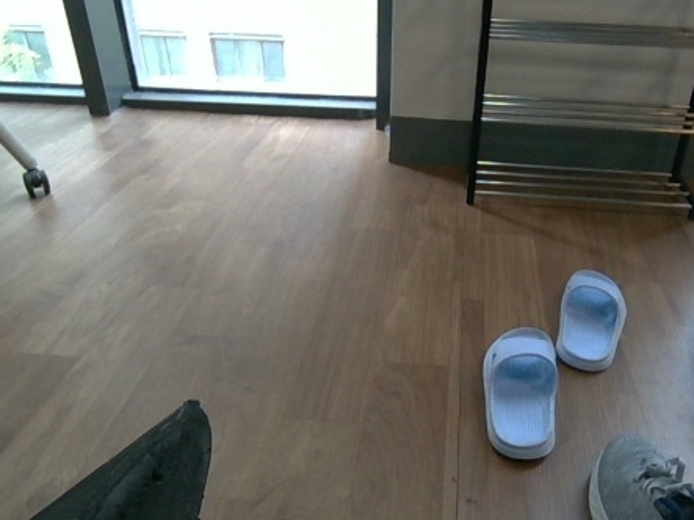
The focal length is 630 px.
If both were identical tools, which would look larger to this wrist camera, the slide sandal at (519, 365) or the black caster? The slide sandal.
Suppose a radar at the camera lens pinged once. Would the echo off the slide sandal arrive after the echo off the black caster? No.
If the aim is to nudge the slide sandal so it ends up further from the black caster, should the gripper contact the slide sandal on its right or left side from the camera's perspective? Left.
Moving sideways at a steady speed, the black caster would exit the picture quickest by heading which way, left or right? Left.
